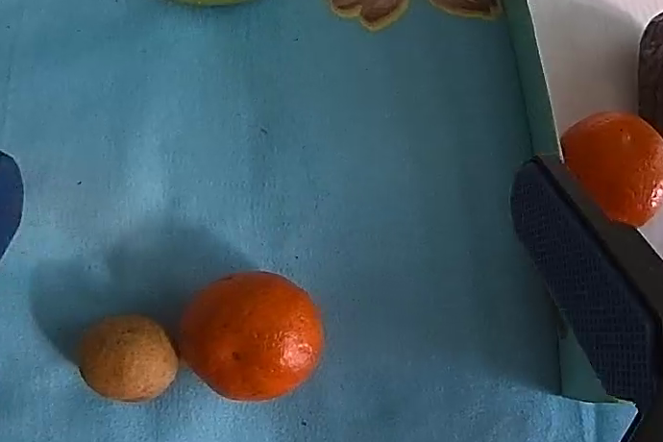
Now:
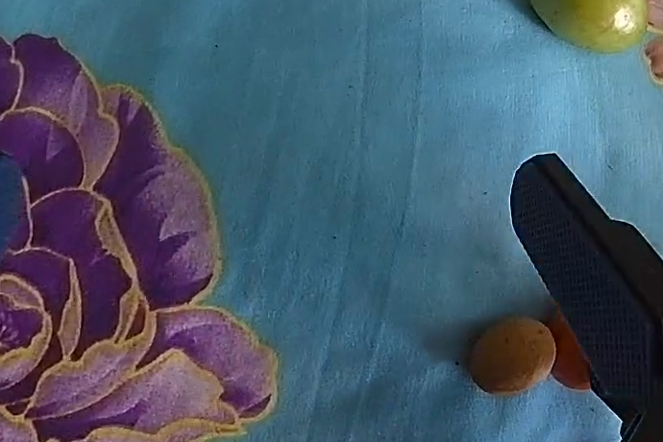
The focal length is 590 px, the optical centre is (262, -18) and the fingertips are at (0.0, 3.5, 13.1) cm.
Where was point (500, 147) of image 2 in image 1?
[95, 134]
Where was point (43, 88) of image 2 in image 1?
out of view
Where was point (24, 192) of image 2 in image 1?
out of view
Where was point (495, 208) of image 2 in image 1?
[93, 199]
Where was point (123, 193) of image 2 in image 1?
out of view
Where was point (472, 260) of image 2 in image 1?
[78, 255]
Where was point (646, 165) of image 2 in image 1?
[322, 119]
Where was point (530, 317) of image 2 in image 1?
[142, 314]
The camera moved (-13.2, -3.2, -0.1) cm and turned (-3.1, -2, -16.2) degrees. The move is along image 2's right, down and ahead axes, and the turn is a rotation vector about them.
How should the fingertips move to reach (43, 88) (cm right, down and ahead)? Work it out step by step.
Match in image 1: out of view, so can't triangulate
Depth by eye ≈ 16.3 cm
Right of the camera ≈ -6.4 cm
Down from the camera ≈ 3.1 cm
From the fingertips = (right, down, depth) - fingertips = (-6.4, 3.1, 16.3) - (0.0, 3.5, 13.1) = (-6.4, -0.4, 3.2) cm
Between the fingers? no
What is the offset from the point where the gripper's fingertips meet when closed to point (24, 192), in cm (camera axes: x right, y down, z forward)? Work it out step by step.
Match in image 1: out of view, so can't triangulate
Depth by eye ≈ 14.8 cm
Right of the camera ≈ -6.6 cm
Down from the camera ≈ 5.9 cm
From the fingertips = (right, down, depth) - fingertips = (-6.6, 5.9, 14.8) - (0.0, 3.5, 13.1) = (-6.6, 2.4, 1.7) cm
Between the fingers? no
